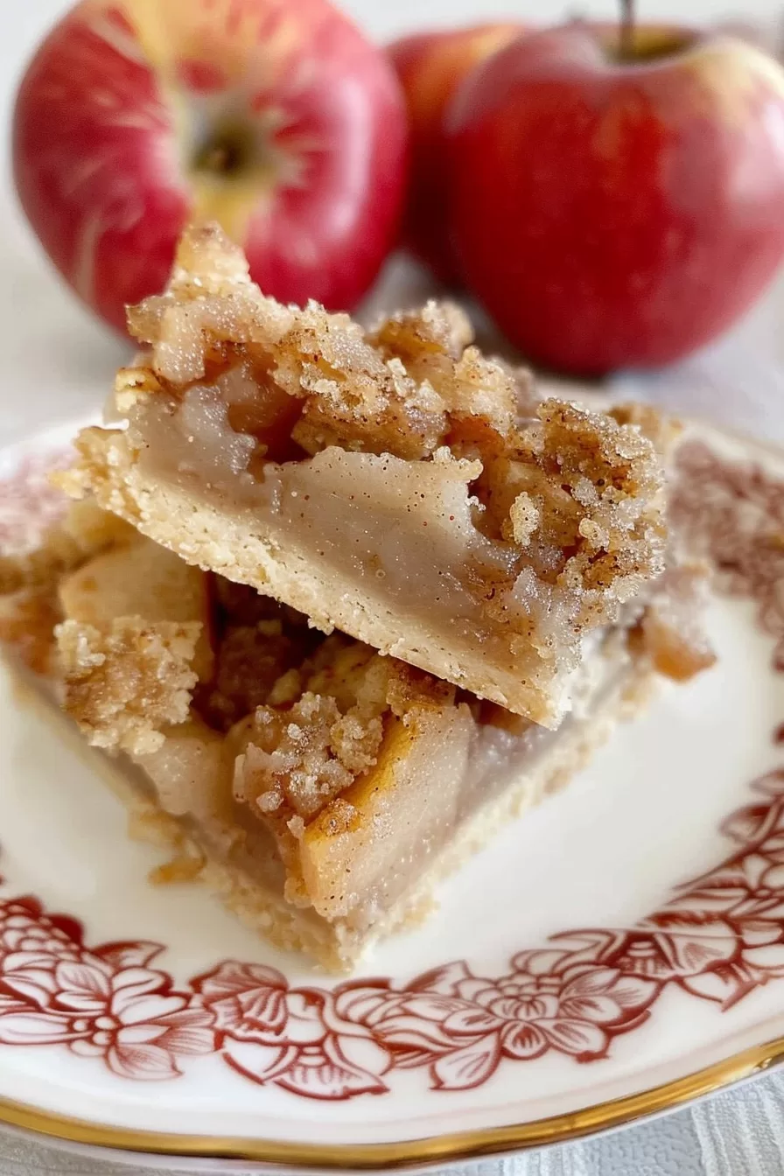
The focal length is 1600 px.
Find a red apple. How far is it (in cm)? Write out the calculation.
Location: (424, 115)
Edges: (422, 260), (448, 30)
Size in the image = sqrt((448 - 422)^2 + (260 - 30)^2) = 231 px
Real size: about 6.2 cm
Depth = focal length * real size / size in the image = 1600 * 6.2 / 231 = 42.9 cm
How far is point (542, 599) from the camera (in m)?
0.226
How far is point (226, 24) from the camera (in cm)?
35.6
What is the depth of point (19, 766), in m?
0.271
